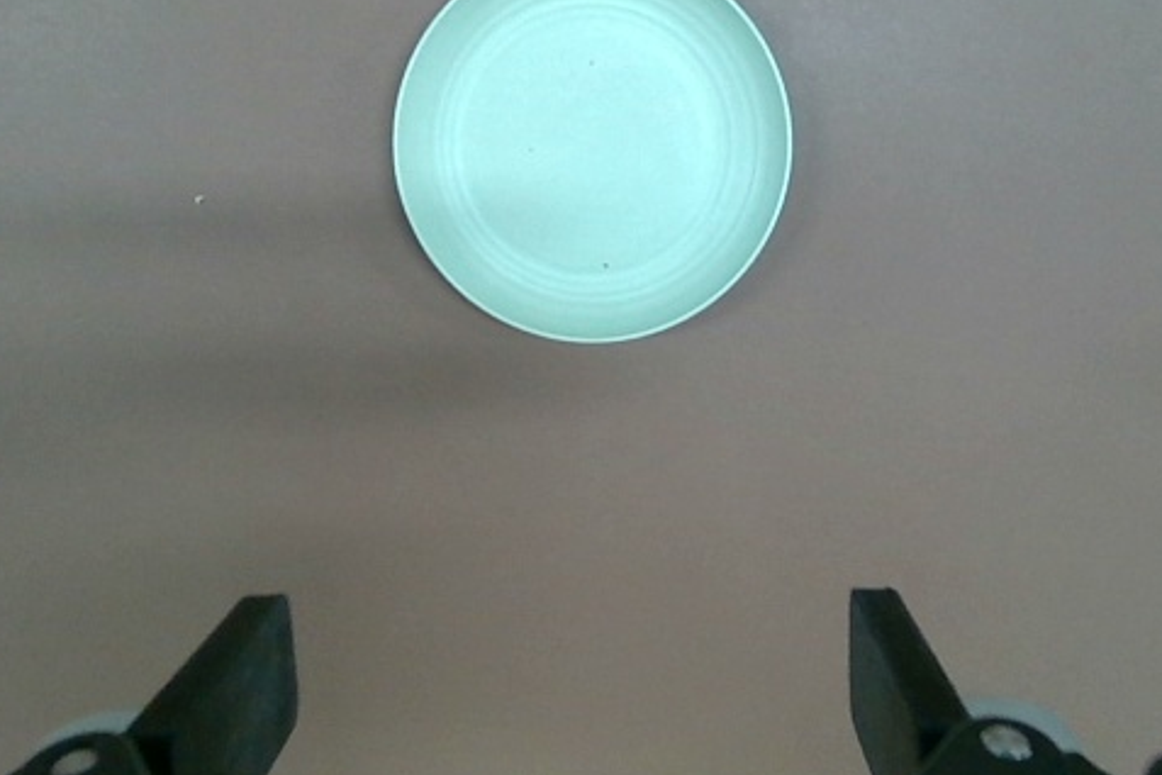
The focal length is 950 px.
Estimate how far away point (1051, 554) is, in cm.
60.2
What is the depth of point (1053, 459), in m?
0.591
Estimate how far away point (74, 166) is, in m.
0.546
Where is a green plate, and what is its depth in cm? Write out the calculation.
Position in the image: (593, 118)
Edge pixels: (395, 142), (790, 142)
Size in the image = 790 - 395 = 395 px
Physical size ≈ 22.3 cm
Depth = focal length · physical size / size in the image = 950 · 22.3 / 395 = 53.6 cm
